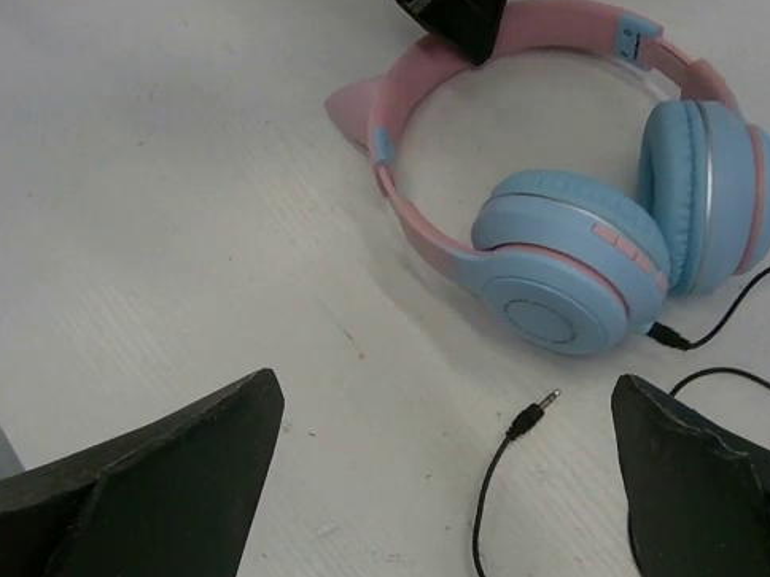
In relation to the blue ear cup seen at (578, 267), is the pink headband right or left in the image?

Left.

Image-space vertical direction of the blue ear cup relative to the pink headband: up or down?

Down.

Quick one: the blue ear cup wider than 3.4 centimeters? (yes/no)

Yes.

